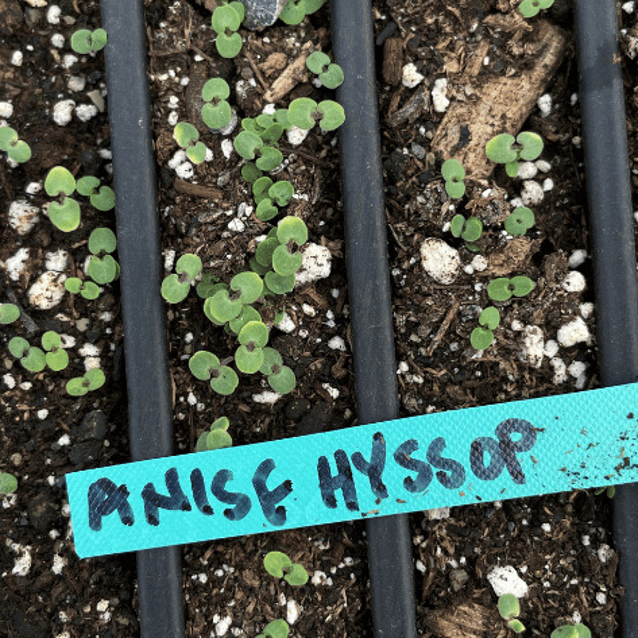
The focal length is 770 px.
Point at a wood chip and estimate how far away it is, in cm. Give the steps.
Pixel: (499, 103)
Opposite edges: (448, 158), (563, 31)
Apparent size = √((563 - 448)² + (158 - 31)²) = 171 px
Physical size ≈ 2.9 cm
Depth = focal length · physical size / apparent size = 770 · 2.9 / 171 = 13.1 cm
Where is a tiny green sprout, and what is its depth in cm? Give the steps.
Pixel: (66, 203)
Opposite edges: (57, 166), (68, 231)
Apparent size = √((68 - 57)² + (231 - 166)²) = 66 px
Physical size ≈ 1.1 cm
Depth = focal length · physical size / apparent size = 770 · 1.1 / 66 = 12.8 cm
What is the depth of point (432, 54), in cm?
12.9
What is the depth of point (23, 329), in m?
0.13
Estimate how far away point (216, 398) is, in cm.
12.9
